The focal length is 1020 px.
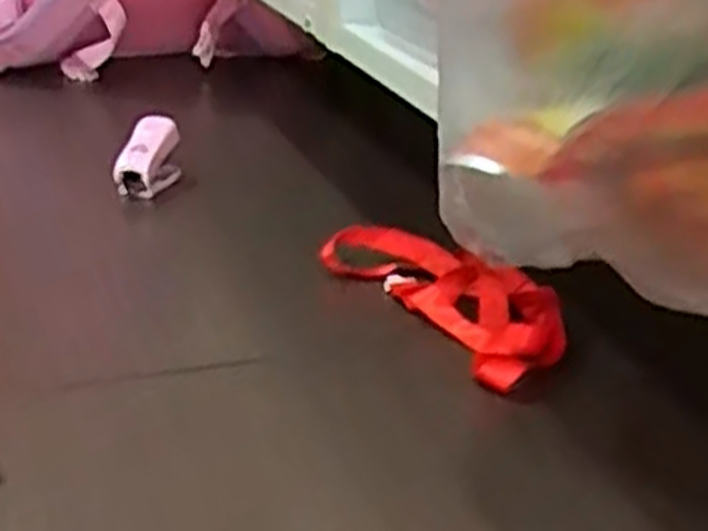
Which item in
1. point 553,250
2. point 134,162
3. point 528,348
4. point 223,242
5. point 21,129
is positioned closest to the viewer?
point 553,250

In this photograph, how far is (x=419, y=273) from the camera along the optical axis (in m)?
0.569

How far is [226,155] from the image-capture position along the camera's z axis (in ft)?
2.561

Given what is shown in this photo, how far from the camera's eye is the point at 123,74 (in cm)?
96.0

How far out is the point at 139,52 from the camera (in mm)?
987

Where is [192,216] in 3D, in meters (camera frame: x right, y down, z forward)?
(-0.112, -0.034, 0.711)

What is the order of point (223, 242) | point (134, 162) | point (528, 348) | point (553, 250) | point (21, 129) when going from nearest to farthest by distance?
point (553, 250) → point (528, 348) → point (134, 162) → point (223, 242) → point (21, 129)

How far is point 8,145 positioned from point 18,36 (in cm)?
12.2

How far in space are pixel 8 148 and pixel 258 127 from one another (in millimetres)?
266

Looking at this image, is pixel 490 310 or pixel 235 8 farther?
pixel 235 8

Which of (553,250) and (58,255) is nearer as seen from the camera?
(553,250)

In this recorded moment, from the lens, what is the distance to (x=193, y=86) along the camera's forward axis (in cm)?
99.2

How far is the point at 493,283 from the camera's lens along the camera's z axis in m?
0.535

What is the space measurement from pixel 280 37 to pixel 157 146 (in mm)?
380

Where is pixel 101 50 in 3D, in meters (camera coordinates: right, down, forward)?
(-0.228, -0.193, 0.928)

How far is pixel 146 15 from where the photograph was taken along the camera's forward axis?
0.968m

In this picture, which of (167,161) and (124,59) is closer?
(167,161)

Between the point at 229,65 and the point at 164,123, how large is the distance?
1.121 feet

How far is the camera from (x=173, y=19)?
996mm

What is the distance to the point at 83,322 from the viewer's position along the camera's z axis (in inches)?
28.92

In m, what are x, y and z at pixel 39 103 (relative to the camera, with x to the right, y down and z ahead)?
(-0.294, -0.151, 0.962)

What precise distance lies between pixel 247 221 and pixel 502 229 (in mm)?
512

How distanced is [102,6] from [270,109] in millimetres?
173
